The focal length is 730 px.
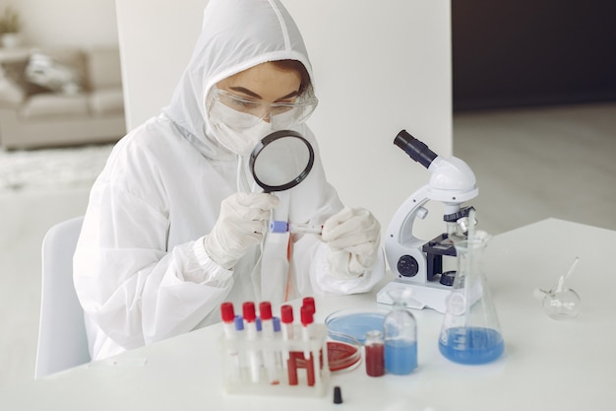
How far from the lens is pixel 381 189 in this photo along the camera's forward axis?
321 centimetres

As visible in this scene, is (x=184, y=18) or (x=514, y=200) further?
(x=514, y=200)

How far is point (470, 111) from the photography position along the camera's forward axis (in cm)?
791

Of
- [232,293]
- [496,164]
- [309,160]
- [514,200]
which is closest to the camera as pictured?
[309,160]

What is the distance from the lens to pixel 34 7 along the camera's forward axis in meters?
8.35

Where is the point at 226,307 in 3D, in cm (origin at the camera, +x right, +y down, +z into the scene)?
(-13, 16, 116)

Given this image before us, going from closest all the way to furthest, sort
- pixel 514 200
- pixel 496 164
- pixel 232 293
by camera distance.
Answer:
pixel 232 293 → pixel 514 200 → pixel 496 164

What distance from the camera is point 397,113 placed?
10.3 feet

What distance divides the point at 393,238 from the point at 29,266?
318cm

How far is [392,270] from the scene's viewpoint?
1.62 meters

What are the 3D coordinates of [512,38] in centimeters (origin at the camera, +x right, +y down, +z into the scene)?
(216, -176, 775)

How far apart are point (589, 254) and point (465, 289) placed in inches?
25.4

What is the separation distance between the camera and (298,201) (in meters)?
1.88

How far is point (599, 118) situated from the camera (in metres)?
7.00

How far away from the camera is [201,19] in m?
2.80

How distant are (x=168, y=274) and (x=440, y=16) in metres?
1.99

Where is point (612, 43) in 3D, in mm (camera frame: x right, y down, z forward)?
(3249, -1722, 7832)

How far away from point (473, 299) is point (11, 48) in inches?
307

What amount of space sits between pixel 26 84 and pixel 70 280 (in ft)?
20.4

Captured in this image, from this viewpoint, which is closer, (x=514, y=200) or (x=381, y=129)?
(x=381, y=129)

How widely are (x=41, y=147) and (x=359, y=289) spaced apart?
6.71 m

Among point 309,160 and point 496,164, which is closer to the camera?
point 309,160

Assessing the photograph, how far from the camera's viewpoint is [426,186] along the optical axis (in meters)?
1.49
